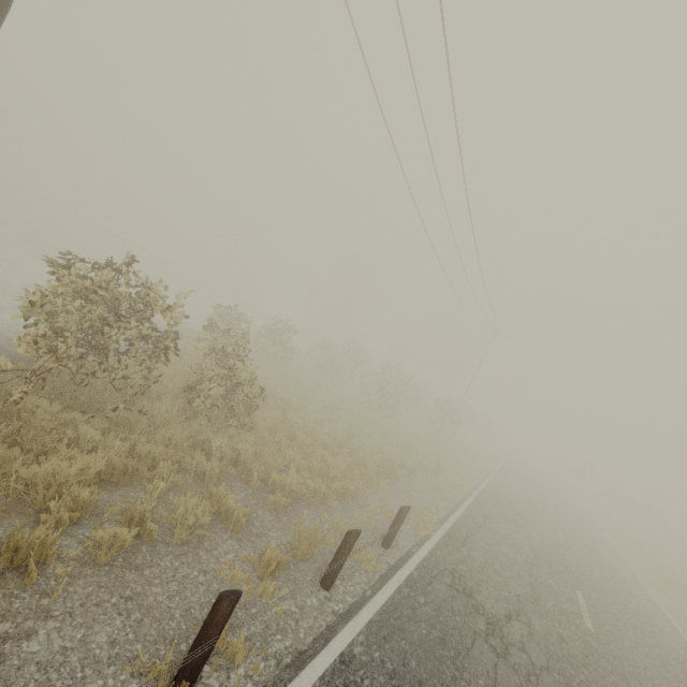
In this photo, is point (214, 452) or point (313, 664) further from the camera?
point (214, 452)

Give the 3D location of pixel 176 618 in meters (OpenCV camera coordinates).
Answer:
(-1.85, 3.06, 3.81)

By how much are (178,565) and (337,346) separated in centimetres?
2717

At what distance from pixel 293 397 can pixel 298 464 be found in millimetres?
5835

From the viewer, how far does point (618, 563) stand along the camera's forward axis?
1630 centimetres

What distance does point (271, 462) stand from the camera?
314 inches

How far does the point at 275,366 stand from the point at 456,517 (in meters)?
12.4

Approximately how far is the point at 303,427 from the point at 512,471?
940 inches

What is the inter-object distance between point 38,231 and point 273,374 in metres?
28.7

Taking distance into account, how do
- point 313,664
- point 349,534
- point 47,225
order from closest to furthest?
1. point 313,664
2. point 349,534
3. point 47,225

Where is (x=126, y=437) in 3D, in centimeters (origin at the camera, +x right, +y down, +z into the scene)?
(-404, 175, 639)

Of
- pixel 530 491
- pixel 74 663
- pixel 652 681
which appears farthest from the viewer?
pixel 530 491

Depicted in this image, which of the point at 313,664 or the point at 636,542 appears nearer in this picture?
the point at 313,664

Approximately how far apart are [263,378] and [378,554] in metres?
9.54

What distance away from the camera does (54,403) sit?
5.76m

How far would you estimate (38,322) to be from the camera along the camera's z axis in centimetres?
548

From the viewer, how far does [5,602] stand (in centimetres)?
318

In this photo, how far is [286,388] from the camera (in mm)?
15797

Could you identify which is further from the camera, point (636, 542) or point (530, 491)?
point (636, 542)

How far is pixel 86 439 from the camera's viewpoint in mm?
5844

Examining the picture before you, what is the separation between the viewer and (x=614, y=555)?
57.3ft
